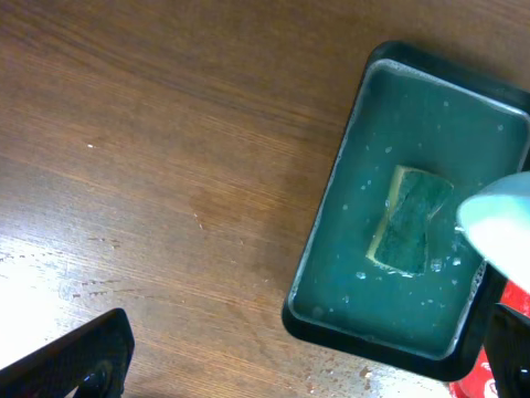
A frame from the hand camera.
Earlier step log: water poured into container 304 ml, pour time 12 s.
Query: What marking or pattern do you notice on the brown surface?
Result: Streaky wood grain
Query: Is the green tray at pixel (337, 265) less than 0.42 metres from the gripper's fingertips?
Result: yes
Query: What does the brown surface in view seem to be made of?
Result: Wood
Query: Report the distance the spot at pixel (410, 219) lies ahead of the fingertips along the gripper's heading.
Result: 0.220 metres
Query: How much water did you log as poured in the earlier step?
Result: 304 ml
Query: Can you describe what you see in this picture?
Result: A dark tray holding what looks like shallow water and a small green block with pale edges sits on a brown wooden surface, with a pale rounded object and something red and white at the right and black gripper parts at the lower edges.
